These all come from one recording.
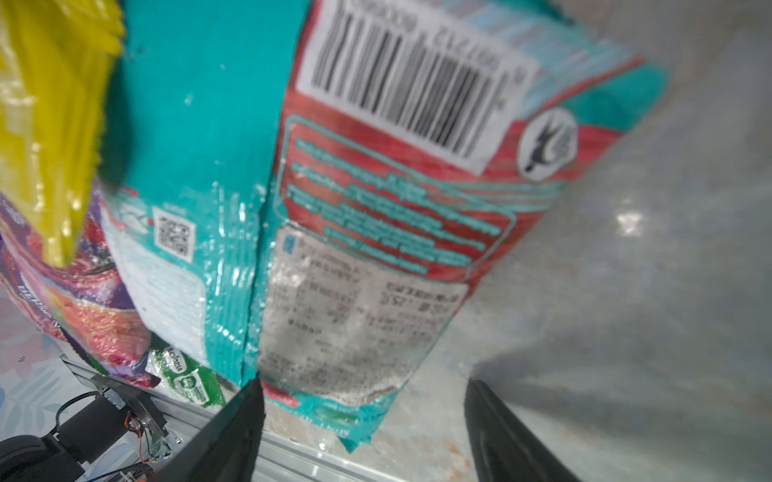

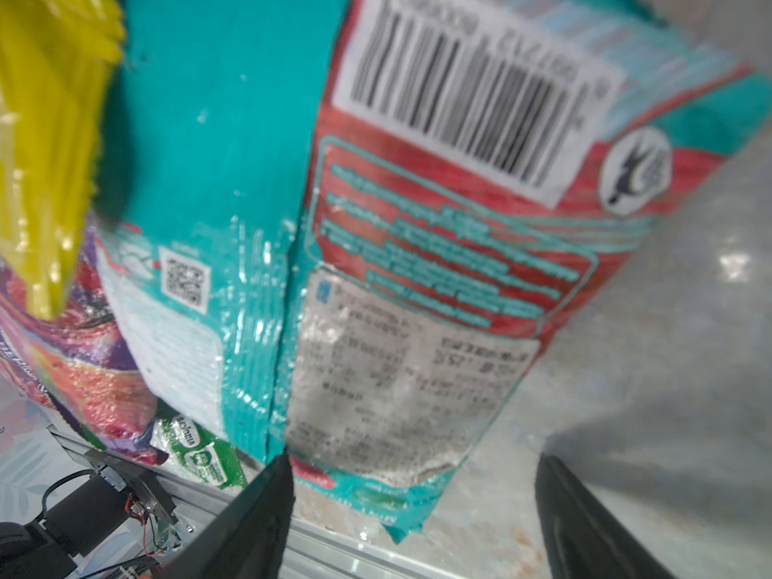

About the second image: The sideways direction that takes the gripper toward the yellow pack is left.
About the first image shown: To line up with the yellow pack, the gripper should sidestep left.
